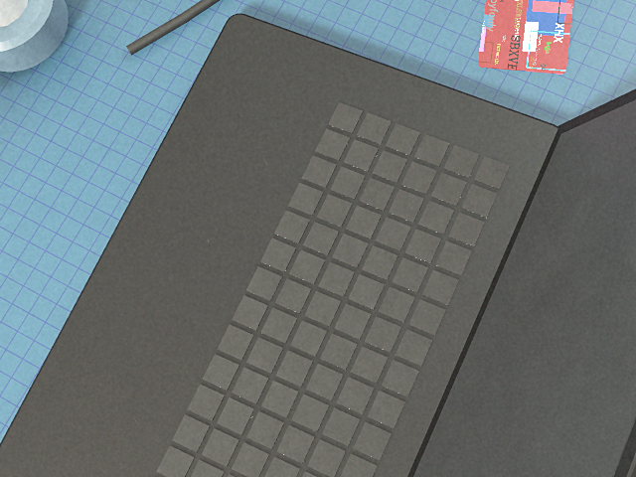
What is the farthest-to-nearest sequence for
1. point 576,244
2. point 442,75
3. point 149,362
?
point 442,75
point 149,362
point 576,244

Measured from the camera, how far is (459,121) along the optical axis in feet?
2.047

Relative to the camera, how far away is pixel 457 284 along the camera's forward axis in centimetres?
59.2

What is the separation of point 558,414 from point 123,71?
14.90 inches

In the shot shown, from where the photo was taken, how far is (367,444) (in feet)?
1.869

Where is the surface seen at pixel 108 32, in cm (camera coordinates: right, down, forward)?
(-13.9, -13.7, 69.0)

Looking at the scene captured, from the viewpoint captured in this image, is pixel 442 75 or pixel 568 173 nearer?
pixel 568 173

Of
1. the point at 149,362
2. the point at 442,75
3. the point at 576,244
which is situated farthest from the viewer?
the point at 442,75

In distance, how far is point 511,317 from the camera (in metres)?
0.538

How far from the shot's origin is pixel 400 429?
571mm

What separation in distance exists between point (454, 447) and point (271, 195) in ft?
0.630

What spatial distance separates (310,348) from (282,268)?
0.051m

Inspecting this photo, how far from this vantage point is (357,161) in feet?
2.045

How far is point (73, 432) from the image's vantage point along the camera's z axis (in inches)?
23.41

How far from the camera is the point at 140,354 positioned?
1.982ft

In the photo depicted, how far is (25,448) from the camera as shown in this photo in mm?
595

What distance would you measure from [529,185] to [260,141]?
0.163m

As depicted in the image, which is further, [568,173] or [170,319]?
[170,319]

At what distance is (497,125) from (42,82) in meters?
0.297

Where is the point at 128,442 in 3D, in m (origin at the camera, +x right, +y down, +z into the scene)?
(-0.107, 0.116, 0.588)

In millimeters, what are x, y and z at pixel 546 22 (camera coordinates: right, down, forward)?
(142, -135, 649)

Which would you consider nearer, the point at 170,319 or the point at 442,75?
the point at 170,319

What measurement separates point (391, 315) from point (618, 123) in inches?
6.41
